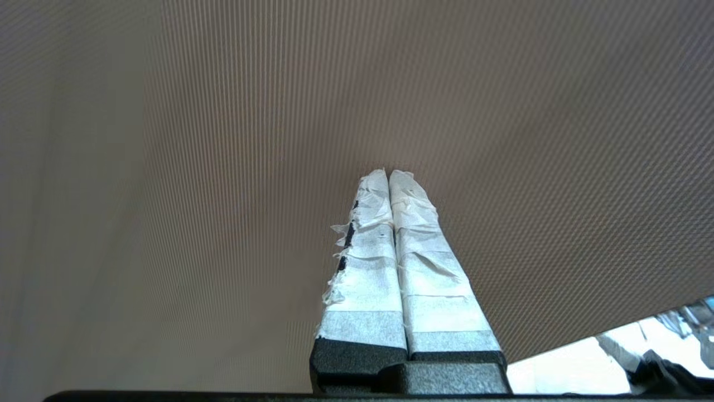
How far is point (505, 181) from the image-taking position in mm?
159
